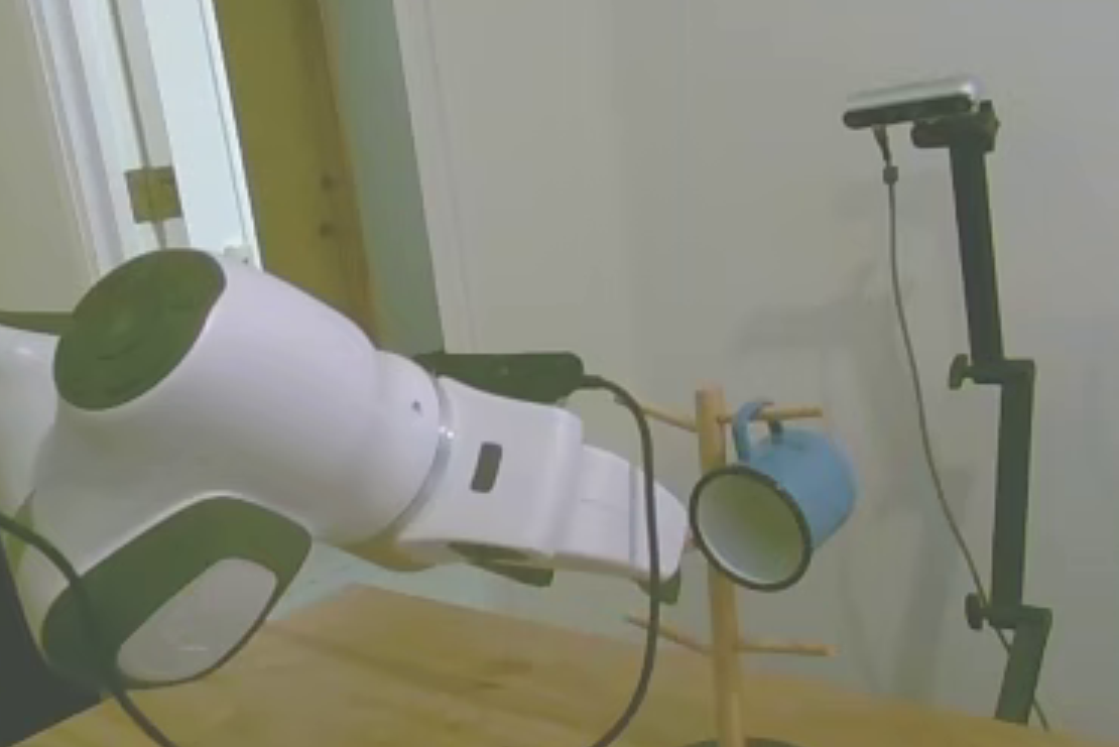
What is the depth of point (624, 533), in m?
0.51
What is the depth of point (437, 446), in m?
0.49
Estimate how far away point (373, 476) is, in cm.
47.3
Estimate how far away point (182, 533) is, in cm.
44.9
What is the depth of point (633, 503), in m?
0.52
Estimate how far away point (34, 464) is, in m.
0.47
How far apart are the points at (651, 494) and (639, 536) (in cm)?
2.1
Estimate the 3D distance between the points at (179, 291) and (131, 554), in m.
0.11
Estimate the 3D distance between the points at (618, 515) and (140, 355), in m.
0.21
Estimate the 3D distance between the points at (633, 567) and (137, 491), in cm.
21.0
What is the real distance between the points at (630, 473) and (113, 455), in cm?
21.5
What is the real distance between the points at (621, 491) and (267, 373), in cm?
16.9
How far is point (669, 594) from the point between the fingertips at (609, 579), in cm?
5.3
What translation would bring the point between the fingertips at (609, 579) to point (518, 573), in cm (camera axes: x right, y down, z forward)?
-5.3, -0.4, -0.5
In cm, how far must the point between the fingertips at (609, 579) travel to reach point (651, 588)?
7.2
